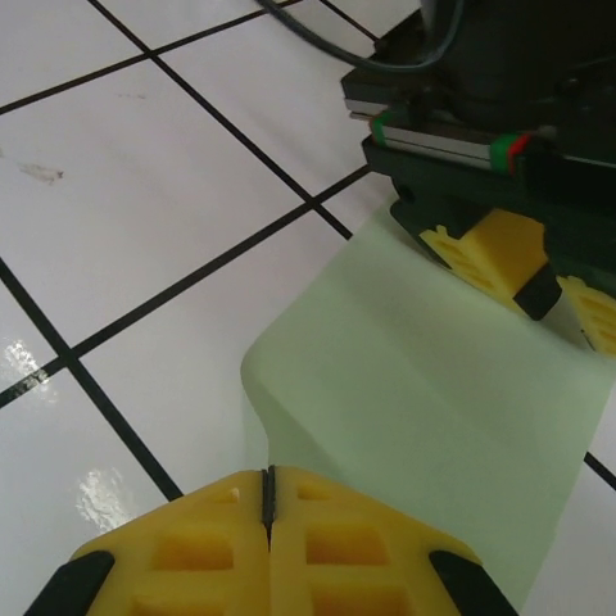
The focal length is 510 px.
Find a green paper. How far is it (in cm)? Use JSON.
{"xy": [394, 384], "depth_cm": 15.4}
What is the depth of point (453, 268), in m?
0.17
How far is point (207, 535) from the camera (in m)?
0.07
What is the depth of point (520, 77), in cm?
9.1
